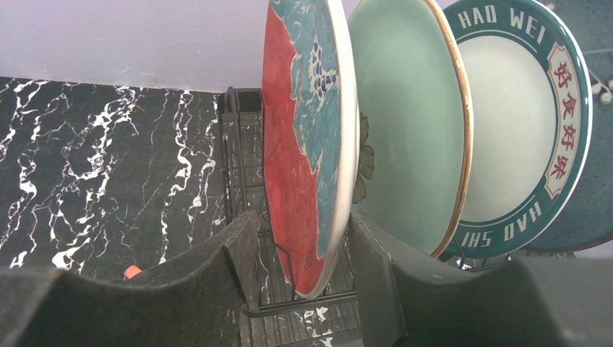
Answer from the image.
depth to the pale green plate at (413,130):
18.9 centimetres
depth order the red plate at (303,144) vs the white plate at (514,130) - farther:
The white plate
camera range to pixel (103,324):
4.4 centimetres
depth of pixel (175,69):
59.1 centimetres
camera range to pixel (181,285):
6.4 centimetres
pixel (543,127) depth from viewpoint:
19.4 centimetres
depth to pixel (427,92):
17.1 centimetres
